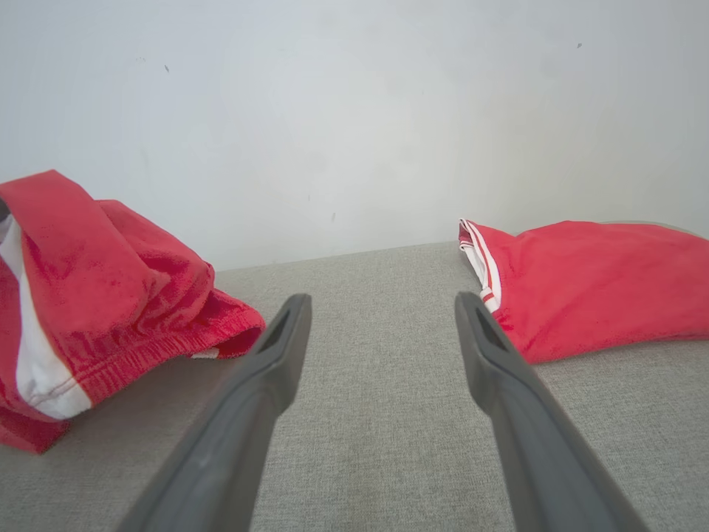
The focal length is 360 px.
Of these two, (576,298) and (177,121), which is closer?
(576,298)

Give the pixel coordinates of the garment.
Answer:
(115, 280)

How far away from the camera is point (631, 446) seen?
0.557 feet

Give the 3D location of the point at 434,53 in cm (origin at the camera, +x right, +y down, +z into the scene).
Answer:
(10.7, -28.2, 47.1)

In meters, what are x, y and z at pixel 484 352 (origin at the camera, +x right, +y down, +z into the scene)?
(0.031, 0.021, 0.084)

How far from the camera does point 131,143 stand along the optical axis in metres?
0.56

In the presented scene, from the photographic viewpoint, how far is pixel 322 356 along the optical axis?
26.9cm

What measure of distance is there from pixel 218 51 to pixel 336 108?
168 millimetres

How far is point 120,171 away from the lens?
58.2 cm

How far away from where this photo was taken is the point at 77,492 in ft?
0.70

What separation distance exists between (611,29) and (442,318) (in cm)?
46.9

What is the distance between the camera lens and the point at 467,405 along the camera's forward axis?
0.21m

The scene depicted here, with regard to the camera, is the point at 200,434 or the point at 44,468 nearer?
the point at 200,434

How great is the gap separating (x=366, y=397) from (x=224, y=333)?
0.10 metres

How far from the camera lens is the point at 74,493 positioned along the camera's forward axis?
8.42 inches

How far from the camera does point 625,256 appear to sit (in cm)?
27.4

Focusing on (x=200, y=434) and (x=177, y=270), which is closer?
(x=200, y=434)

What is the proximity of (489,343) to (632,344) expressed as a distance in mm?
210
